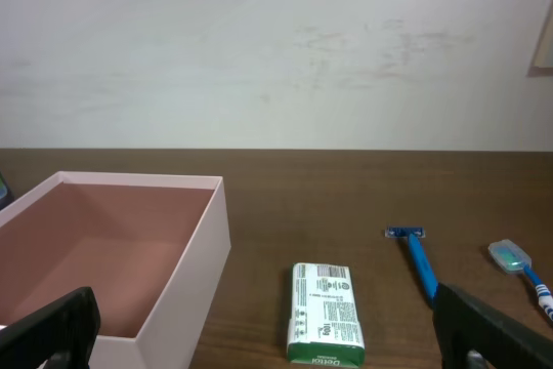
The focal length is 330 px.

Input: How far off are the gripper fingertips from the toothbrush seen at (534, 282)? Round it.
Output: roughly 34 centimeters
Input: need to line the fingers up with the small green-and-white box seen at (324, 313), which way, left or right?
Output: right
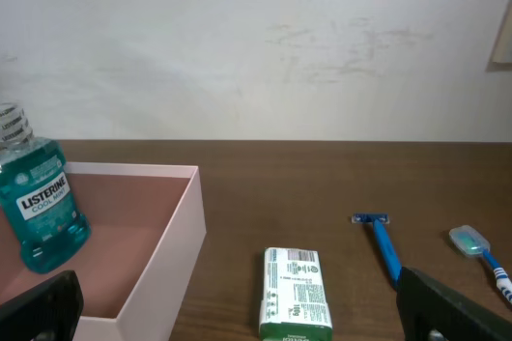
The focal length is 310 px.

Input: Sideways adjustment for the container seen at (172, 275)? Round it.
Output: left by 5 centimeters
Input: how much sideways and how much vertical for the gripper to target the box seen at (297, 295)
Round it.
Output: right by 5 centimeters and down by 13 centimeters
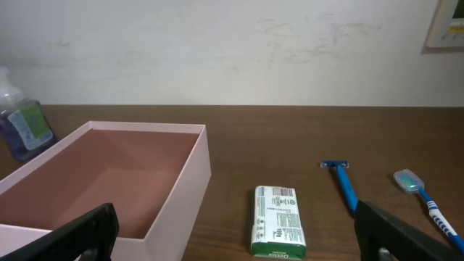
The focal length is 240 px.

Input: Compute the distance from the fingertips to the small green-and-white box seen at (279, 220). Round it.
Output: roughly 19 centimeters
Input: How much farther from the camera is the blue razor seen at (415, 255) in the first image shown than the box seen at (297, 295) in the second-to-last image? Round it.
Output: 8 centimeters
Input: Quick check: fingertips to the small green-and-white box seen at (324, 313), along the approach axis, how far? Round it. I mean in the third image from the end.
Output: roughly 13 centimeters
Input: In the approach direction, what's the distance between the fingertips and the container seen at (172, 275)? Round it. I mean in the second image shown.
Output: roughly 13 centimeters
